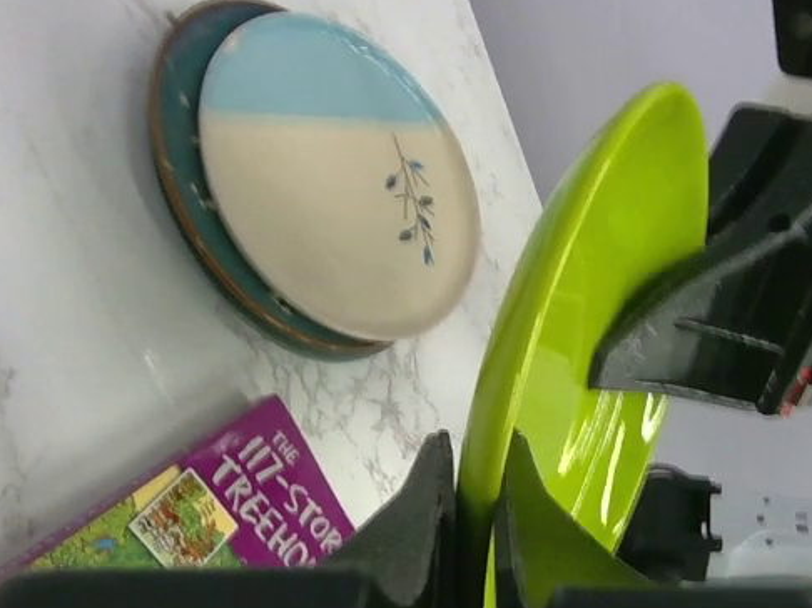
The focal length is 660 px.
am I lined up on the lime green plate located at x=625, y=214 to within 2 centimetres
no
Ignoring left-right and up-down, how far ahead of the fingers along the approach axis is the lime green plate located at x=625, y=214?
6.2 centimetres
